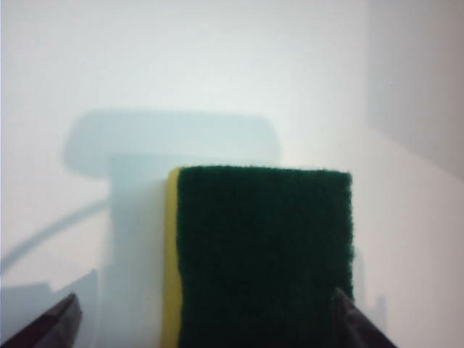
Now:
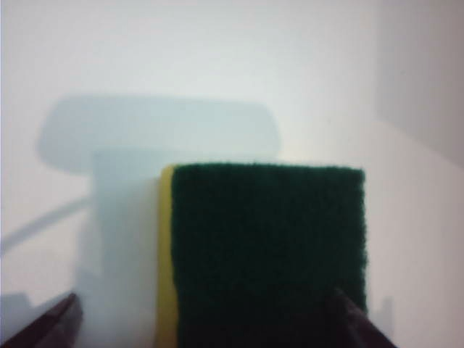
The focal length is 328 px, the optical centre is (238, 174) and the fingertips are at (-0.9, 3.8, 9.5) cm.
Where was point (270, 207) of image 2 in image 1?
[265, 205]
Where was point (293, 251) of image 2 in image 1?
[287, 245]
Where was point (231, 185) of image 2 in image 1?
[231, 185]
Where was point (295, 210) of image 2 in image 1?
[288, 208]
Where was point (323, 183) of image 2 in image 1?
[313, 184]
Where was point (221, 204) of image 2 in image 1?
[222, 200]
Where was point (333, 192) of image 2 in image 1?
[322, 193]
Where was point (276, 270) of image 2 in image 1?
[272, 261]
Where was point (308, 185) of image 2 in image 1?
[300, 186]
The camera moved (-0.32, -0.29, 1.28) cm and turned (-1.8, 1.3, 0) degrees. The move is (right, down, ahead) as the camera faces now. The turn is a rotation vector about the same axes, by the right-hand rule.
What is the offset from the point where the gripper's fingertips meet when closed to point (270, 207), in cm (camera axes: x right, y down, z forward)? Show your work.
Match in image 1: (265, 205)
Lens distortion: small
With the camera's turn undone = (265, 205) rotated by (1.8, -1.3, 0) degrees = (257, 195)
Disparity in x = 257 - 270 = -13 px
Pixels from centre = 257 - 238 = 19 px
Depth = (focal length * move right - pixels from centre * move ahead) / disparity = (328 * (-0.32) - 19 * 1.28) / (-13) = (-104.96 - 24.32) / (-13) = -129.28 / (-13) = 9.9 cm
Right of the camera = (x - centre x) * depth / focal length = (270 - 238) * 9.9 / 328 = 1.0 cm
Down from the camera = (y - centre y) * depth / focal length = (207 - 174) * 9.9 / 328 = 1.0 cm
From the fingertips = (right, down, depth) - fingertips = (1.0, 1.0, 9.9) - (-0.9, 3.8, 9.5) = (1.9, -2.8, 0.4) cm
Between the fingers? no
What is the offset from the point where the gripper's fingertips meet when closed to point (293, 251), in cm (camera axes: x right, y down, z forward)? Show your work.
Match in image 1: (287, 245)
Lens distortion: small
With the camera's turn undone = (287, 245) rotated by (1.8, -1.3, 0) degrees = (279, 234)
Disparity in y = 234 - 251 = -17 px
Pixels from centre = 234 - 174 = 60 px
Depth = (focal length * move down - pixels from centre * move ahead) / disparity = (328 * (-0.29) - 60 * 1.28) / (-17) = (-95.12 - 76.8) / (-17) = -171.92 / (-17) = 10.1 cm
Right of the camera = (x - centre x) * depth / focal length = (293 - 238) * 10.1 / 328 = 1.7 cm
Down from the camera = (y - centre y) * depth / focal length = (251 - 174) * 10.1 / 328 = 2.4 cm
From the fingertips = (right, down, depth) - fingertips = (1.7, 2.4, 10.1) - (-0.9, 3.8, 9.5) = (2.6, -1.4, 0.6) cm
Between the fingers? maybe
